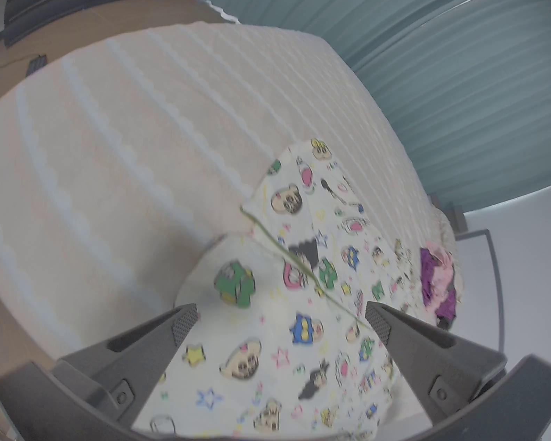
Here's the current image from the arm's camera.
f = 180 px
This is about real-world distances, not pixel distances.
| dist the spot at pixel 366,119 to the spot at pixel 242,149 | 63.6 cm |
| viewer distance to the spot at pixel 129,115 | 15.1 cm |
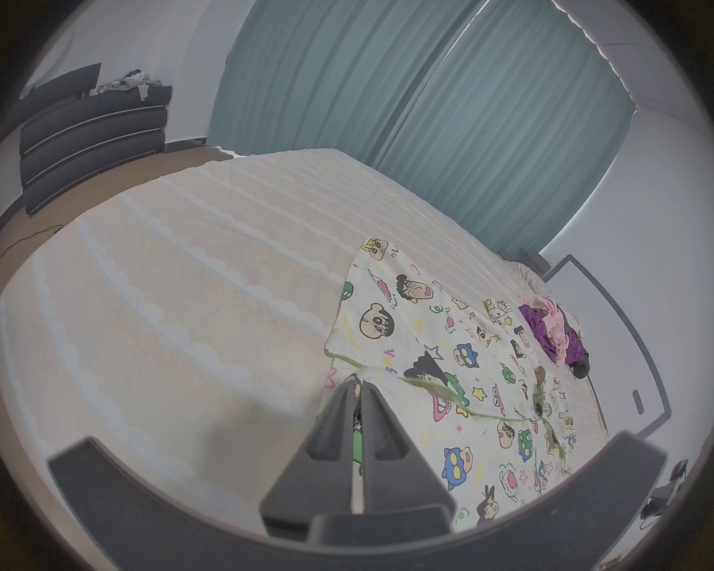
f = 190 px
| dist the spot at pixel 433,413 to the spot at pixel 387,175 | 155.8 cm |
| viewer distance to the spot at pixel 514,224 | 137.4 cm |
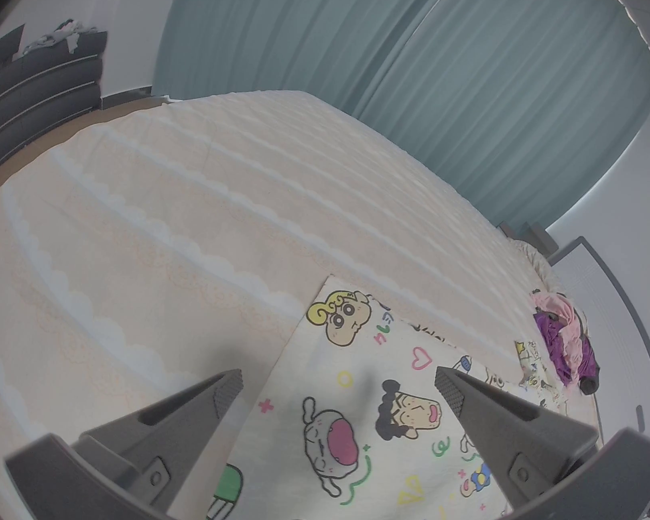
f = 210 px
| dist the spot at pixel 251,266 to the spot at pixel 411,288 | 17.1 cm |
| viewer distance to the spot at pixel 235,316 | 12.4 cm |
